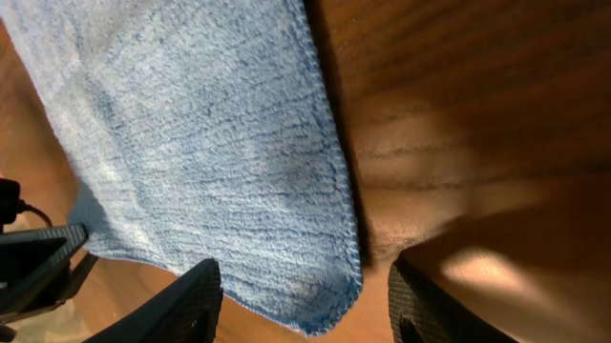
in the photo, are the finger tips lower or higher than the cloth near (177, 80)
Lower

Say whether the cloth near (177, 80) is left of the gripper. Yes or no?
Yes

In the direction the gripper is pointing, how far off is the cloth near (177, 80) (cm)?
5.0cm

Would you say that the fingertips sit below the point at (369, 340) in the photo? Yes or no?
No

